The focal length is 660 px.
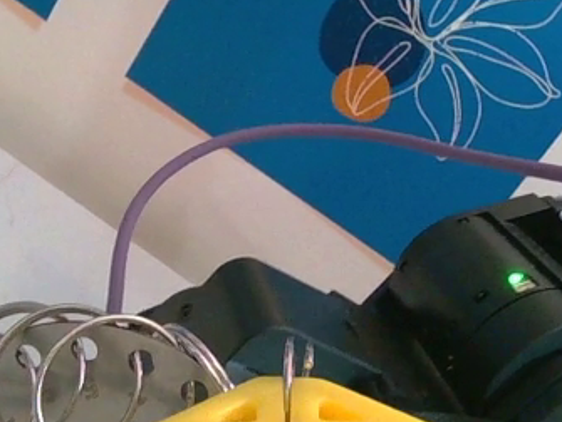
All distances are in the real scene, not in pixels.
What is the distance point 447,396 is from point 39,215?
1.663ft

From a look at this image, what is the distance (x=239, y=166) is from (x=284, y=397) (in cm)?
65.3

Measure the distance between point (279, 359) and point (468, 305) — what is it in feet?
0.245

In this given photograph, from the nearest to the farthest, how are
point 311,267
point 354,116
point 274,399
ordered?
1. point 274,399
2. point 354,116
3. point 311,267

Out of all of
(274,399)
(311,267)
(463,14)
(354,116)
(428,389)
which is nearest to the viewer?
(274,399)

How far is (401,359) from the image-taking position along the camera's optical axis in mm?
241

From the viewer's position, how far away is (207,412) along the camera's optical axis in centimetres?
8.2

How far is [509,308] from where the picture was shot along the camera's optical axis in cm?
21.9

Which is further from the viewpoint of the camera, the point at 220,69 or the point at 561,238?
the point at 220,69

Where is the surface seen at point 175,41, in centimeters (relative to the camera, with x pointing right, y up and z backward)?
(-11.5, 18.6, -71.0)

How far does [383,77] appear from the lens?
0.681 meters

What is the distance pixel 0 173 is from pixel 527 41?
21.47 inches

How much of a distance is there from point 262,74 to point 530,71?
0.275 m

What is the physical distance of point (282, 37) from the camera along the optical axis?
689mm

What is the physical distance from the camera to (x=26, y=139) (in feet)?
2.523

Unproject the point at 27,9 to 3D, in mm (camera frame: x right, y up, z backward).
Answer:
(-287, 229, -730)

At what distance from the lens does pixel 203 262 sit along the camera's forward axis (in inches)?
30.21

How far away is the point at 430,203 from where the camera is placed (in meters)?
0.706

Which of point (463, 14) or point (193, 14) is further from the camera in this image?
point (193, 14)

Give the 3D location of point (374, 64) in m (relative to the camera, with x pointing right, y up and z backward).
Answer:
(0.098, 0.153, -0.679)

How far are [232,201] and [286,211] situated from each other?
0.203 feet

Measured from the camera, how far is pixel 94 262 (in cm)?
63.1

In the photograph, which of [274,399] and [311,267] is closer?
[274,399]
